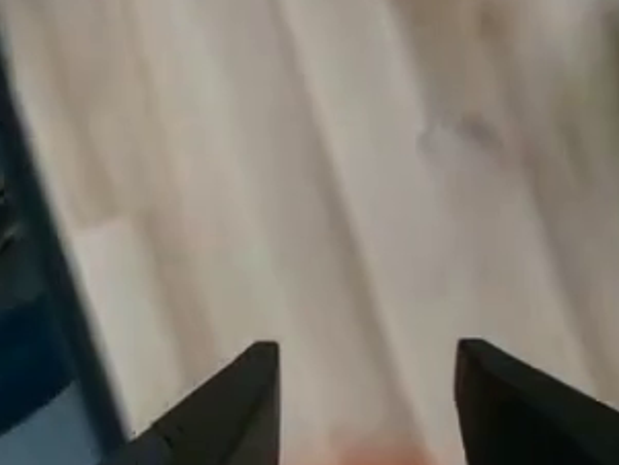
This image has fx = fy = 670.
Q: Where along the depth axis is the point at (136, 25), counting from the camera?
A: Around 33.0 centimetres.
Q: In three-dimensional space, how far apart are the point at (537, 313) and the point at (358, 334)?
A: Around 9.0 centimetres.
Q: What's the range from the camera to the point at (352, 235)?
A: Around 33.4 centimetres.
Q: From this vantage point, how far off is the point at (609, 431)?
A: Around 7.3 centimetres.
Q: Estimate the true distance between the point at (352, 235) and the point at (151, 233).
A: Around 10.1 centimetres.
Q: How far does the camera sit from the point at (243, 330)?
A: Around 33.6 centimetres.
Q: Measure how far the point at (243, 330) and the point at (609, 431) are from each other.
A: Around 27.2 centimetres.
Q: The point at (151, 233) — depth?
A: Around 33.4 centimetres.
